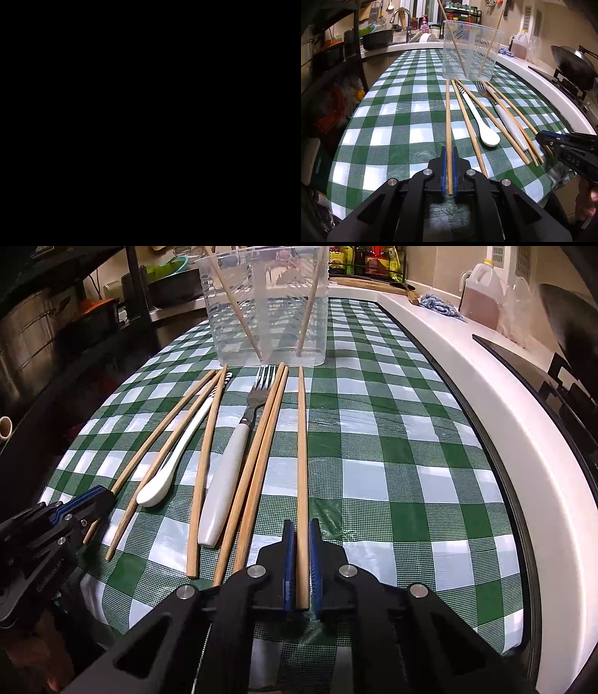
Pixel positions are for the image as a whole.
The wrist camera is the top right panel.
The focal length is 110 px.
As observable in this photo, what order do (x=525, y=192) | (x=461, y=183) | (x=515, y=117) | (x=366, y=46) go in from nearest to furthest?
(x=461, y=183) < (x=525, y=192) < (x=515, y=117) < (x=366, y=46)

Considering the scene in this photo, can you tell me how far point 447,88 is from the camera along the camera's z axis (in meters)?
0.241

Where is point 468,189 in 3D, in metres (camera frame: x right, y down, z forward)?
(0.012, 0.045, 0.066)

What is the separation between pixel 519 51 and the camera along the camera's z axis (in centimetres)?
62.8

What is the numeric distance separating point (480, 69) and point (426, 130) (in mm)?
228

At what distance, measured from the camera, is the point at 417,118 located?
0.168m

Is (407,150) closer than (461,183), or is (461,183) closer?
(461,183)

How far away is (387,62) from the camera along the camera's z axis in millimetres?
612

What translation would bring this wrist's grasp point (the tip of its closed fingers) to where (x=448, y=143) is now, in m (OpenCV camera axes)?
(-0.001, -0.007, 0.008)

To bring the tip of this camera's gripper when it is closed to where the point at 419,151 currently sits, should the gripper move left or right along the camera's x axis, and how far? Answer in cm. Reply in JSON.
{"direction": "left", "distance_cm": 3.6}

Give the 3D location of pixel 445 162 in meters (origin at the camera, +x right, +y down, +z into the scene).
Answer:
(-0.004, 0.036, 0.095)

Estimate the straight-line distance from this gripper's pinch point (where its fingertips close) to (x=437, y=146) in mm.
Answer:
16

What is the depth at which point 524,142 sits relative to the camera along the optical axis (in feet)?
0.453

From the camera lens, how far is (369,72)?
2.022 ft

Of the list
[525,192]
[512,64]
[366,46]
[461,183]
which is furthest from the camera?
[366,46]

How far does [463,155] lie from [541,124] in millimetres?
193

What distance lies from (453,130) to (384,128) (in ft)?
0.335

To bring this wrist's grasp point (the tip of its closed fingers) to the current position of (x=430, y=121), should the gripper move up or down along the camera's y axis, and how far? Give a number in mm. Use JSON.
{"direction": "up", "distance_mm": 34}

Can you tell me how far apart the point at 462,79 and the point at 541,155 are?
0.830ft

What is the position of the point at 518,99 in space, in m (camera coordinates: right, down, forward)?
(0.174, -0.055, 0.247)

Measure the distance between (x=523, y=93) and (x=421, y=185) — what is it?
33.9cm

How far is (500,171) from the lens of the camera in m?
0.113

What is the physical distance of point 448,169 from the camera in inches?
4.37

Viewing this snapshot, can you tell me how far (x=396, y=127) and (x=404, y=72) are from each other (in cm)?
23.3

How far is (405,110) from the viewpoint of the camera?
178 millimetres

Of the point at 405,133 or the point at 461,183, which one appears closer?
the point at 461,183

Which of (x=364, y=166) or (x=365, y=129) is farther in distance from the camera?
(x=365, y=129)
